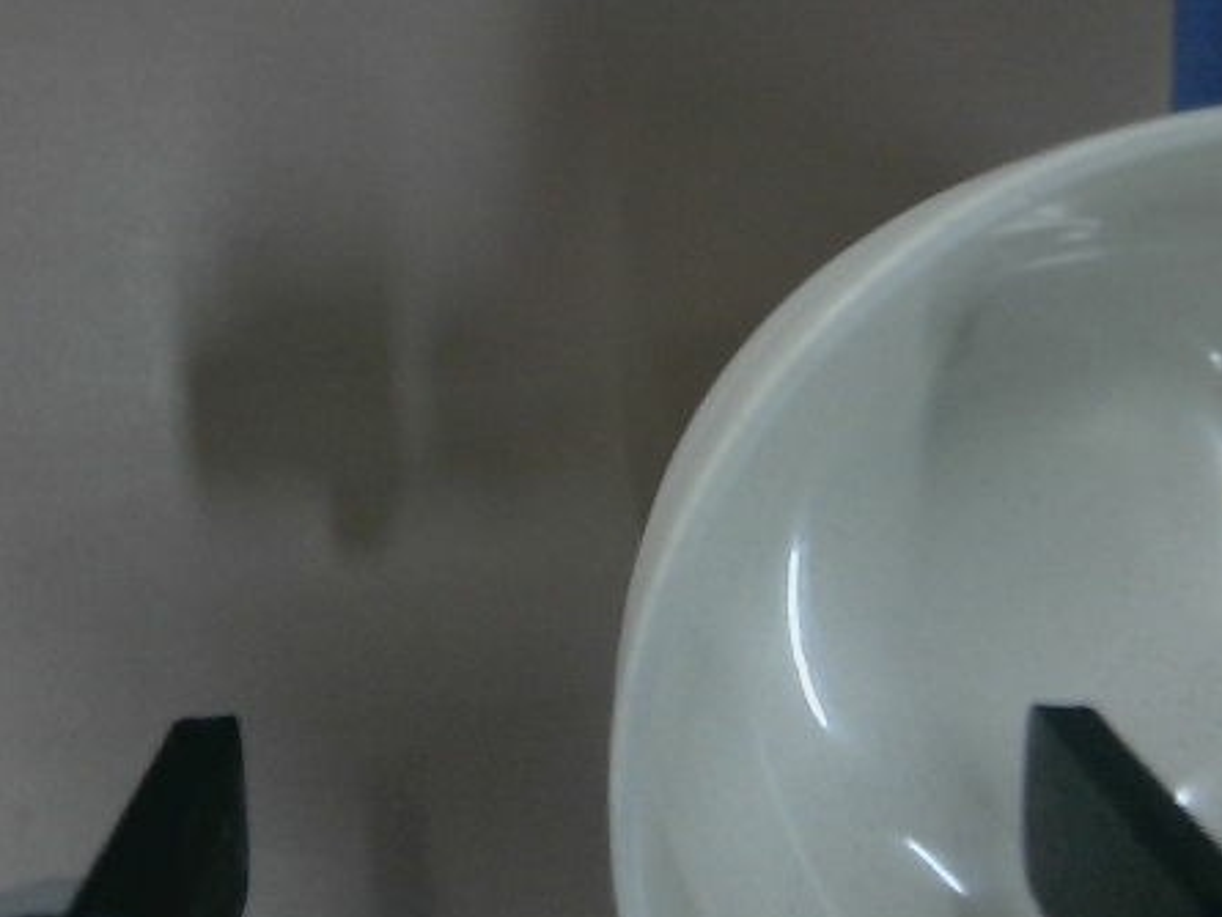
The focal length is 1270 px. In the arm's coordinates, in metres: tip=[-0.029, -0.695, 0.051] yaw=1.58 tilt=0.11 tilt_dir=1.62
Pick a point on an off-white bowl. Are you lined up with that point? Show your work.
Off-white bowl: at (1058, 448)
Where the gripper would land: (576, 610)
Error right in the picture ≈ 0.077 m
Error up in the picture ≈ 0.025 m
Picture right, in the arm's axes = (cos(yaw), sin(yaw)) = (cos(1.58), sin(1.58)) = (-0.009, 1.000)
Picture up, in the arm's axes = (-sin(yaw), cos(yaw)) = (-1.000, -0.009)
Move = error right · picture right + error up · picture up = 0.077 · (-0.009, 1.000) + 0.025 · (-1.000, -0.009) = (-0.026, 0.077) m
Goal = tip + move = (-0.029, -0.695) + (-0.026, 0.077) = (-0.055, -0.618) m
Length of the move = √((-0.026)² + 0.077²) = 0.081 m
Lined up (within 0.02 m)? 0.081 ≥ 0.02, so no
